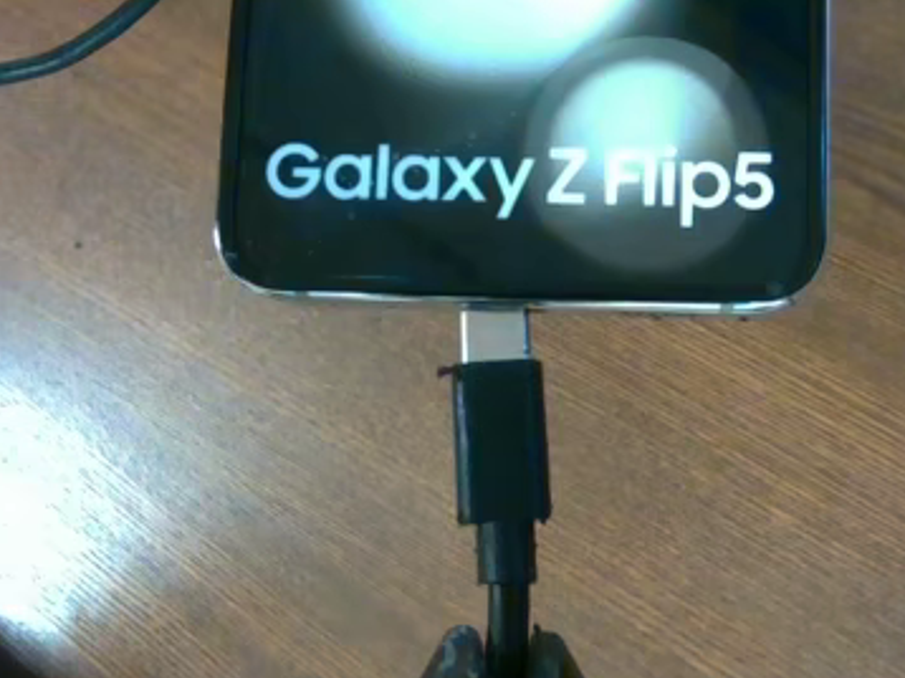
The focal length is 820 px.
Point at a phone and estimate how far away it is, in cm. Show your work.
Position in the image: (527, 84)
Edges: (226, 115), (827, 115)
Span in the image = 827 - 226 = 601 px
Real span ~ 6.5 cm
Depth = focal length * real span / span in the image = 820 * 6.5 / 601 = 8.9 cm
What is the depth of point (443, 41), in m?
0.09
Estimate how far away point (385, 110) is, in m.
0.09
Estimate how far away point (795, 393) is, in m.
0.29
